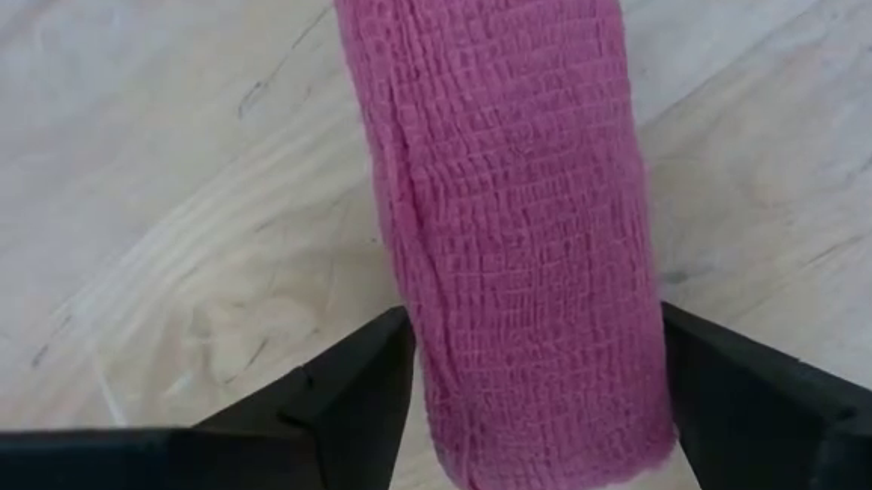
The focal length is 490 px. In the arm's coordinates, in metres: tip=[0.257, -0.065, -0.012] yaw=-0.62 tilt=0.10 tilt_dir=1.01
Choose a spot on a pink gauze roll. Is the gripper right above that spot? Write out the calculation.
Pink gauze roll: pixel (506, 216)
Spot straight below the gripper: (531, 319)
Gap right in the image ≈ -0.006 m
Gap up in the image ≈ 0.028 m
Image right, in the arm's axes = (cos(yaw), sin(yaw)) = (cos(-0.62), sin(-0.62)) = (0.814, -0.581)
Image up, in the arm's axes = (-sin(yaw), cos(yaw)) = (0.581, 0.814)
Move = gap right × image right + gap up × image up = -0.006 × (0.814, -0.581) + 0.028 × (0.581, 0.814) = (0.011, 0.026) m
New position = tip + move = (0.257, -0.065) + (0.011, 0.026) = (0.268, -0.039) m
Distance to move = √(0.011² + 0.026²) = 0.028 m
Lined up (within 0.02 m)? 0.028 ≥ 0.02, so no
